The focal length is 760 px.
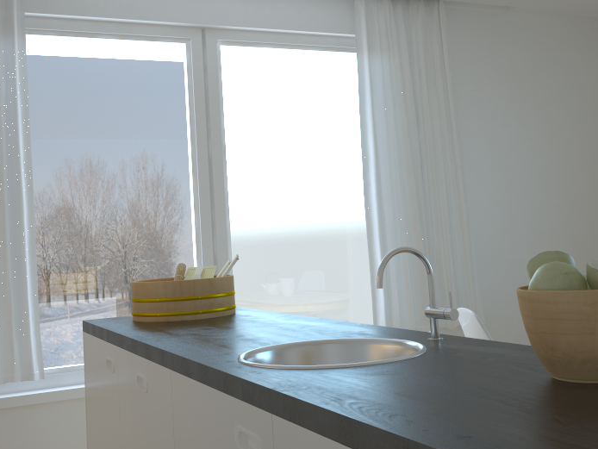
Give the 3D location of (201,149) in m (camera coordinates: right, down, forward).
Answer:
(-0.55, -0.42, 4.28)

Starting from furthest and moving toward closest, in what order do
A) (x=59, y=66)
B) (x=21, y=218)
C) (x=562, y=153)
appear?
(x=562, y=153) → (x=59, y=66) → (x=21, y=218)

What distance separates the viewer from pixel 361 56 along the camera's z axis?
15.3 feet

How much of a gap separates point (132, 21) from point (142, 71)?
28 cm

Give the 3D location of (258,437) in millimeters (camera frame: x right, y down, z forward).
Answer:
(-69, 365, 1338)

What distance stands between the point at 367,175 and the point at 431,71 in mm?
832

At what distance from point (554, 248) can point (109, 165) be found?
305 centimetres

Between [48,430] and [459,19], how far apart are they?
11.6ft

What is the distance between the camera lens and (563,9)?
5.28m

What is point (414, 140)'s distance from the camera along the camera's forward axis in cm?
472

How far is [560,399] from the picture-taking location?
1.07 metres

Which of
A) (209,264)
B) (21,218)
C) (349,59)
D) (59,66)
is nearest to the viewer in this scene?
(21,218)

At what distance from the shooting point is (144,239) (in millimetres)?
4157

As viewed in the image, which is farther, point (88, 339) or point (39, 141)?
point (39, 141)

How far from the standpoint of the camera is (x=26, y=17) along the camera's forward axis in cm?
391

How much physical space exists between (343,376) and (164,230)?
2.97 metres

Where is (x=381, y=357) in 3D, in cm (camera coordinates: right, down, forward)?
(19, 30, 179)

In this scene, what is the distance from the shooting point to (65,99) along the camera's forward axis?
4.01 metres

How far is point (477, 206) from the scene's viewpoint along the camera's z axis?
502 centimetres

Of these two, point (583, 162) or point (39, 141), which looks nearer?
point (39, 141)

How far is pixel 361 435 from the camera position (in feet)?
3.33

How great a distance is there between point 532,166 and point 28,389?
3491 mm

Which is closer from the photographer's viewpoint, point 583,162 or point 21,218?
point 21,218
